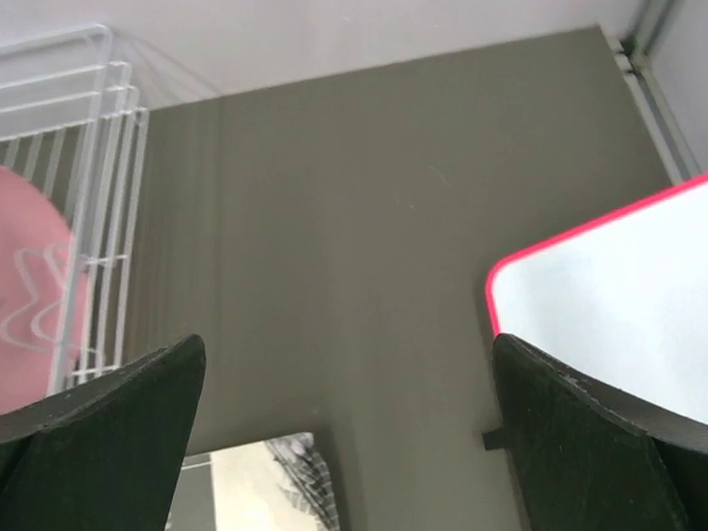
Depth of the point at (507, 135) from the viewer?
The point at (507, 135) sits about 48.0cm away.

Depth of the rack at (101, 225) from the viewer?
The rack at (101, 225) sits about 49.3cm away.

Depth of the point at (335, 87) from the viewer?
The point at (335, 87) sits about 54.2cm away.

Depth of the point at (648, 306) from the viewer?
The point at (648, 306) sits about 30.4cm away.

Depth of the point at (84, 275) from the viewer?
The point at (84, 275) sits about 46.6cm away.

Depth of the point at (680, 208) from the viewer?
The point at (680, 208) sits about 30.3cm away.

